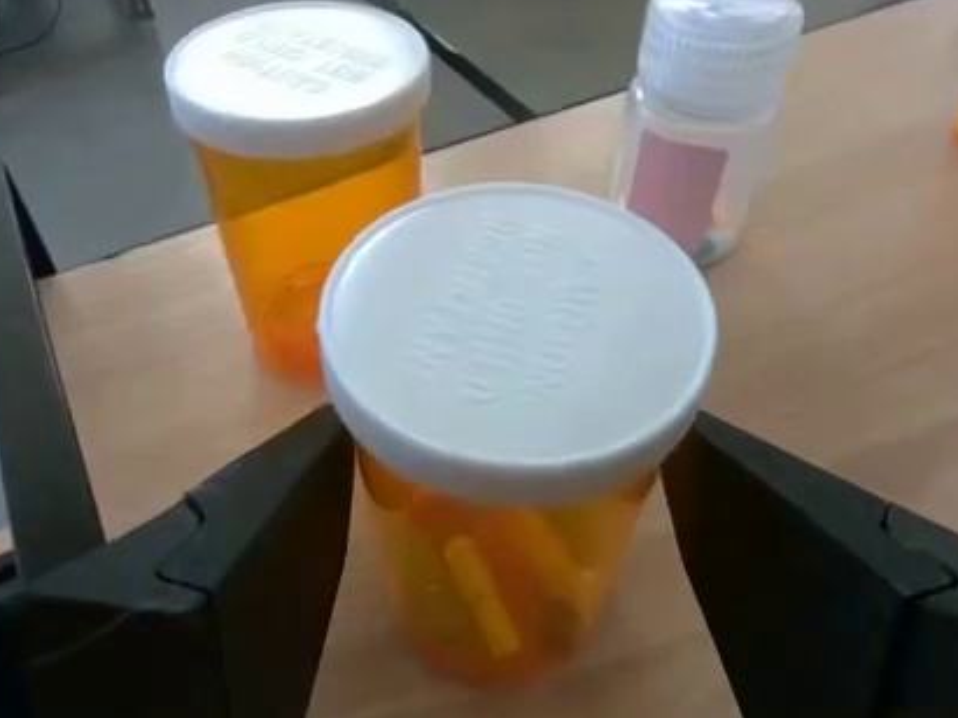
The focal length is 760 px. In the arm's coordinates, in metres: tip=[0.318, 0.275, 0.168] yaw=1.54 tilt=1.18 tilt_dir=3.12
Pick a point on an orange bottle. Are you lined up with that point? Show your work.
Orange bottle: pixel (509, 434)
Spot straight below the gripper: (525, 443)
Offset right in the image ≈ -0.004 m
Offset up in the image ≈ -0.019 m
Image right, in the arm's axes = (cos(yaw), sin(yaw)) = (cos(1.54), sin(1.54)) = (0.031, 1.000)
Image up, in the arm's axes = (-sin(yaw), cos(yaw)) = (-1.000, 0.031)
Move = offset right × image right + offset up × image up = -0.004 × (0.031, 1.000) + (-0.019) × (-1.000, 0.031) = (0.019, -0.005) m
Target = tip + move = (0.318, 0.275) + (0.019, -0.005) = (0.337, 0.270) m
Length of the move = √(0.019² + (-0.005)²) = 0.01965 m
Lined up (within 0.02 m)? 0.01965 < 0.02, so yes
